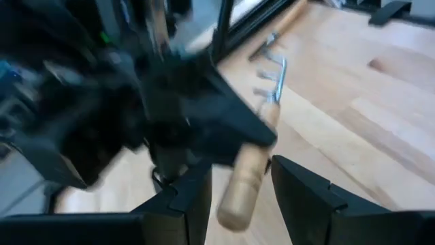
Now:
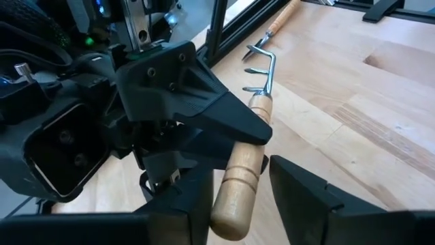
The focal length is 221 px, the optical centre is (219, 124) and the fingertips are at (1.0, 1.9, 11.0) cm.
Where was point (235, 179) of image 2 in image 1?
[241, 177]
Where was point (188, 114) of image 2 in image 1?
[201, 117]
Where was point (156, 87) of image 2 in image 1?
[174, 93]
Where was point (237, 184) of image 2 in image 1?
[242, 182]
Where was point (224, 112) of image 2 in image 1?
[235, 116]
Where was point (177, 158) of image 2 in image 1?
[188, 155]
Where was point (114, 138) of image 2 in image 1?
[130, 135]
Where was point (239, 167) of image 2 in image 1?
[245, 166]
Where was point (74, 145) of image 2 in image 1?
[96, 140]
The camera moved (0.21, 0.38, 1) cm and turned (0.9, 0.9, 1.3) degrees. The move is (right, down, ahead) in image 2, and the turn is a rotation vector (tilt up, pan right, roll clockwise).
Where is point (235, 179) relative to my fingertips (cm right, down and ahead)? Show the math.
Match in image 1: (241, 177)
Lens distortion: small
Corrected for the turn = (241, 177) rotated by (-0.9, -0.9, -1.3) degrees = (239, 180)
Parallax in x = 239 - 235 = 4 px, too small to triangulate
Estimated depth ≈ 9.2 cm
Right of the camera = (x - centre x) * depth / focal length = (235 - 219) * 9.2 / 221 = 0.7 cm
Down from the camera = (y - centre y) * depth / focal length = (179 - 124) * 9.2 / 221 = 2.3 cm
Offset = (right, down, depth) - fingertips = (0.7, 2.3, 9.2) - (1.0, 1.9, 11.0) = (-0.3, 0.4, -1.8) cm
Would closing now pinch that exact spot? yes
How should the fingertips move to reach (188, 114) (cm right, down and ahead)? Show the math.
Match in image 1: (201, 117)
Lens distortion: small
Corrected for the turn = (201, 117) rotated by (-0.9, -0.9, -1.3) degrees = (197, 121)
Parallax in x = 197 - 188 = 9 px, too small to triangulate
Estimated depth ≈ 11.4 cm
Right of the camera = (x - centre x) * depth / focal length = (188 - 219) * 11.4 / 221 = -1.6 cm
Down from the camera = (y - centre y) * depth / focal length = (114 - 124) * 11.4 / 221 = -0.5 cm
Offset = (right, down, depth) - fingertips = (-1.6, -0.5, 11.4) - (1.0, 1.9, 11.0) = (-2.6, -2.4, 0.4) cm
Would closing now pinch that exact spot? no
